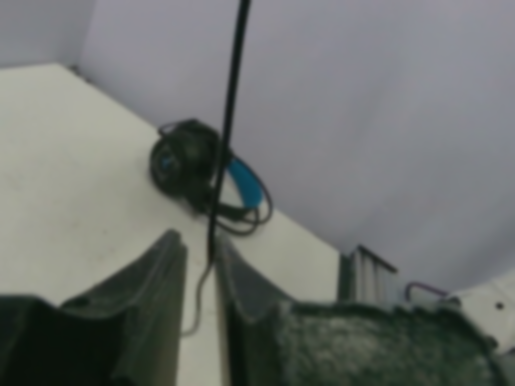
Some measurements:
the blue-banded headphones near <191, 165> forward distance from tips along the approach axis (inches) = 11
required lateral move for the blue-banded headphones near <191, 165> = left
